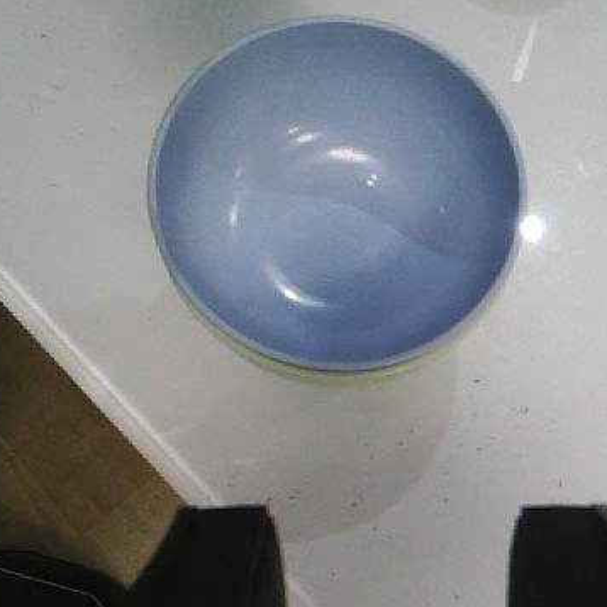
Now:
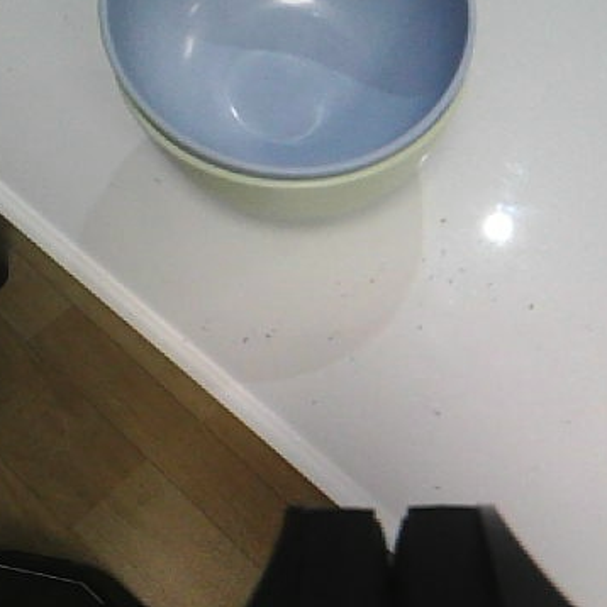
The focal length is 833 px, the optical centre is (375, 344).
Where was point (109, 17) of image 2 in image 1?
[158, 192]
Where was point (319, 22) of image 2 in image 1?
[365, 173]
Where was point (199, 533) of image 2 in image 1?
hidden
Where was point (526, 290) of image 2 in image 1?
[555, 465]
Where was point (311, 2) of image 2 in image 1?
[359, 157]
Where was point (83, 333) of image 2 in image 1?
hidden
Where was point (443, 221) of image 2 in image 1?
[476, 382]
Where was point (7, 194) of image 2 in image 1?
[45, 326]
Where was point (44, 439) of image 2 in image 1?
[64, 442]
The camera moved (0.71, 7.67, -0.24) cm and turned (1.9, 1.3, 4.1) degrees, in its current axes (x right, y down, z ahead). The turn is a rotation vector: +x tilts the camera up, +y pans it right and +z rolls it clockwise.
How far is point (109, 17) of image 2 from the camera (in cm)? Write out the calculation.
Match in image 1: (158, 192)
Lens distortion: small
Without the rotation = (158, 192) rotated by (-1.9, -1.3, -4.1) degrees = (130, 236)
Parallax in y = 236 - 17 = 219 px
Pixels from centre = 236 - 344 = -108 px
Depth = (focal length * move down - pixels from centre * move ahead) / parallax = (833 * 7.67 - (-108) * (-0.24)) / 219 = (6389.11 - 25.92) / 219 = 6363.19 / 219 = 29.1 cm
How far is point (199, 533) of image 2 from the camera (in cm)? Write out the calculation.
Match in image 1: hidden, so can't triangulate
Depth ≈ 113.4 cm
